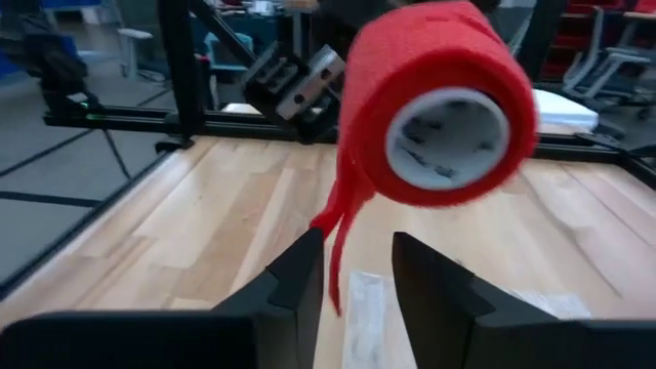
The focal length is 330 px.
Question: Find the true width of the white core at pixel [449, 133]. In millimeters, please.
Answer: Approximately 30 mm.

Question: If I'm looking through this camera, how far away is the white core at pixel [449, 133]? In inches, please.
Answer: Approximately 3.3 in.

